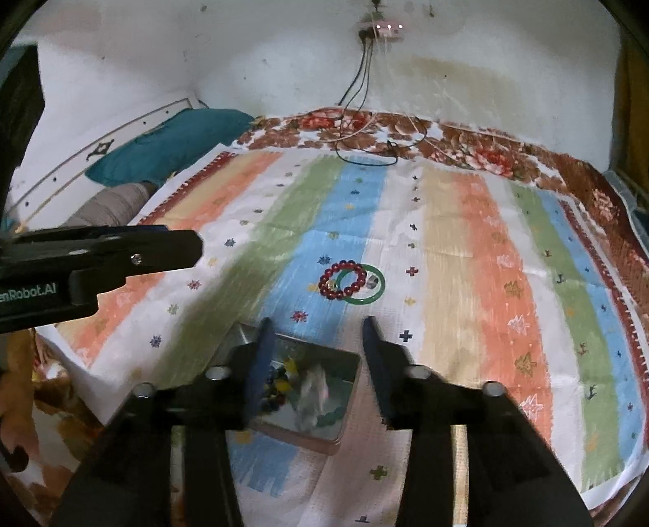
Is the separation between point (359, 402) and the camera under 50cm? Yes or no? yes
What distance is point (137, 302) from the camera at, in centimetres? Round it. 35
How far does the camera sit from point (182, 117), in centimetres? Round it. 87
Which lies at the greater depth: point (146, 291) or point (257, 95)? point (257, 95)
Please compute the straight-line distance between point (182, 117) and point (412, 373). Answer in centimetres. Round it. 124
Find which of point (425, 238) and point (412, 373) lies farther from the camera. point (425, 238)
